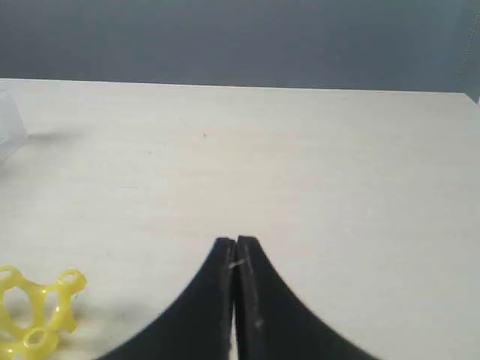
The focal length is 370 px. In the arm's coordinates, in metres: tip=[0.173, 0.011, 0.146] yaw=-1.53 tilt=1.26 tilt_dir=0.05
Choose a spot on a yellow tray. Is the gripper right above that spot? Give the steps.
Yellow tray: pixel (37, 310)
Spot straight below the gripper: below the image
Offset right in the image ≈ -0.153 m
Offset up in the image ≈ 0.081 m
Image right, in the arm's axes = (cos(yaw), sin(yaw)) = (cos(-1.53), sin(-1.53)) = (0.041, -0.999)
Image up, in the arm's axes = (-sin(yaw), cos(yaw)) = (0.999, 0.041)
Move = offset right * image right + offset up * image up = -0.153 * (0.041, -0.999) + 0.081 * (0.999, 0.041) = (0.075, 0.156) m
New position = tip + move = (0.173, 0.011) + (0.075, 0.156) = (0.248, 0.167) m
Length of the move = sqrt(0.075^2 + 0.156^2) = 0.173 m
Lined up (within 0.02 m)? 0.173 >= 0.02, so no
